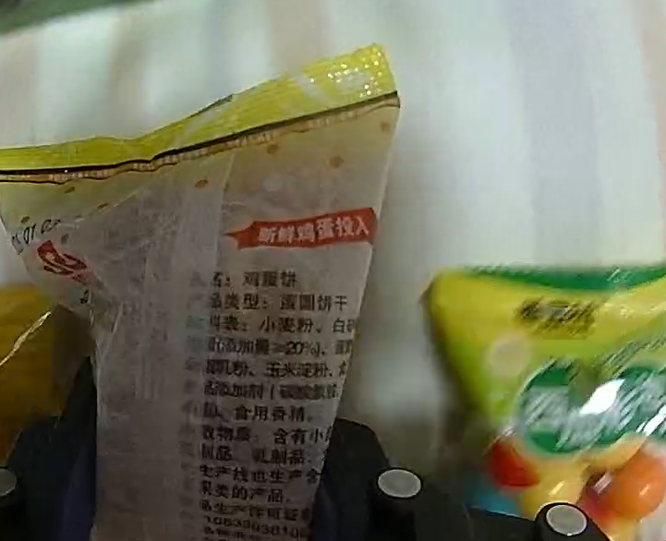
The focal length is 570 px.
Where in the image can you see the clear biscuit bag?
(227, 340)

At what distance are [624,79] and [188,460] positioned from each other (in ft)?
0.412

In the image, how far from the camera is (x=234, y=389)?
8.2 centimetres

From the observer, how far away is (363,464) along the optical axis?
87 millimetres

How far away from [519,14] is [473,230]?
52 mm

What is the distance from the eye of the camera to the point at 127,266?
0.087 meters

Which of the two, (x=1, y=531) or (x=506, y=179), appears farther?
(x=506, y=179)

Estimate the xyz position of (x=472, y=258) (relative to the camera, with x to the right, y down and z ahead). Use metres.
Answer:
(0.031, -0.002, 0.123)

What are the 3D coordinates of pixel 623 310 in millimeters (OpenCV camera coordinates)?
(68, 10, 120)

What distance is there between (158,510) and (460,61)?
0.110 m

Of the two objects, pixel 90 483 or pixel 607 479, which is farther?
pixel 607 479

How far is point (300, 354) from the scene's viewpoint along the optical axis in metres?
0.081

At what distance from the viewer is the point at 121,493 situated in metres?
0.087

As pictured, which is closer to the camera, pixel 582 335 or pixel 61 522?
pixel 61 522

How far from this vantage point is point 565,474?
0.383 ft

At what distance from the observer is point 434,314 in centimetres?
12.5

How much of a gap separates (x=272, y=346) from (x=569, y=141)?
0.281ft

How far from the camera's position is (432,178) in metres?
0.123
